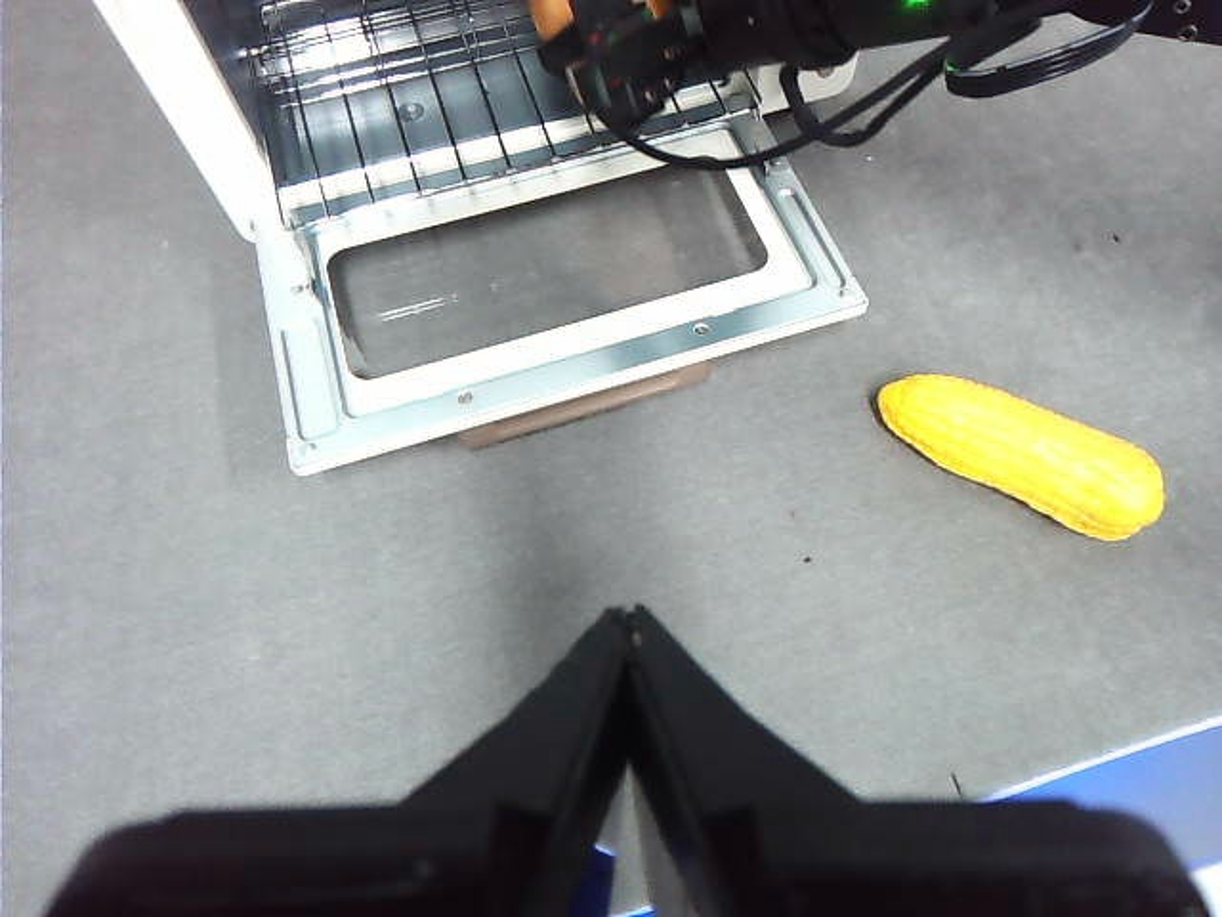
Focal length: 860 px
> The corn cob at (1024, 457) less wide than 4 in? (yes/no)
Yes.
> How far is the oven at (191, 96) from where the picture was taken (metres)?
It's 0.402 m away.
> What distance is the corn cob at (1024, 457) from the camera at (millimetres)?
408 mm or so.
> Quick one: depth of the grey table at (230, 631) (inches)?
Its depth is about 16.7 in.
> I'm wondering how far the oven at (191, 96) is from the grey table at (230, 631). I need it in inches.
9.9 in or so.
